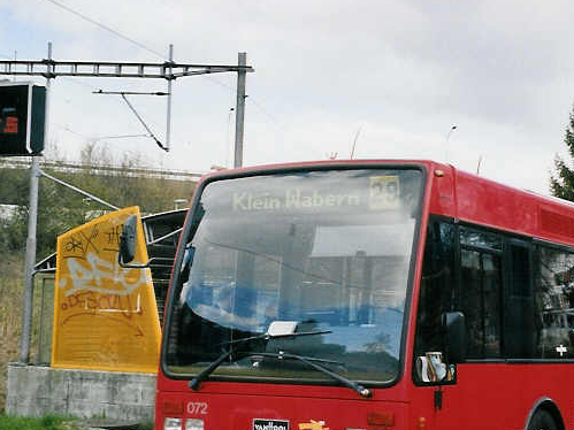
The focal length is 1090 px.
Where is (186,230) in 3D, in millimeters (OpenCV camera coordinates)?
(-810, 128, 8954)

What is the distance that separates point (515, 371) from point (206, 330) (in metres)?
2.66

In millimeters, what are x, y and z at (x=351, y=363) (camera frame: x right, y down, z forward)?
(465, 1077, 7838)

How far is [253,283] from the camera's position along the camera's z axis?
8.36 metres

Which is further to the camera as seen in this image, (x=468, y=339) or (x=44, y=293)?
(x=44, y=293)

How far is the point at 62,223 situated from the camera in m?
38.9

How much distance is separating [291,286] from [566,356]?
3.35 metres

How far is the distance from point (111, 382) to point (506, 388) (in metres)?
7.25

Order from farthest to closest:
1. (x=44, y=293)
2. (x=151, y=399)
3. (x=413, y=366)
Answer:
1. (x=44, y=293)
2. (x=151, y=399)
3. (x=413, y=366)

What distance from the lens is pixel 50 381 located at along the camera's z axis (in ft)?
51.6

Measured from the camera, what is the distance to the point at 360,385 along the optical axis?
7.73 metres

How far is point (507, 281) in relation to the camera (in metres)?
9.18

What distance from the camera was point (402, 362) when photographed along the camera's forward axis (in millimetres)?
7654

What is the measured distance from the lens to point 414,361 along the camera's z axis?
769 cm

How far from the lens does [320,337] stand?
7.99m

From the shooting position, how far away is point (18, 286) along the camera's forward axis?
22.9 metres

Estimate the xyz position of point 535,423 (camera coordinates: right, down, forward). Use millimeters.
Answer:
(2185, 1839, 9412)

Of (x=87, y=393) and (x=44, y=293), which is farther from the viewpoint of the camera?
(x=44, y=293)

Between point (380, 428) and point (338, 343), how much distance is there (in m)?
0.70

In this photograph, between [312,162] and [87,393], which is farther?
[87,393]

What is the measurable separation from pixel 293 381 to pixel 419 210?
61.5 inches

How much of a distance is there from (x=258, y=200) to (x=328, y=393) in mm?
1735

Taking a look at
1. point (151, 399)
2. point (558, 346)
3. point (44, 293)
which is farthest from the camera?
point (44, 293)
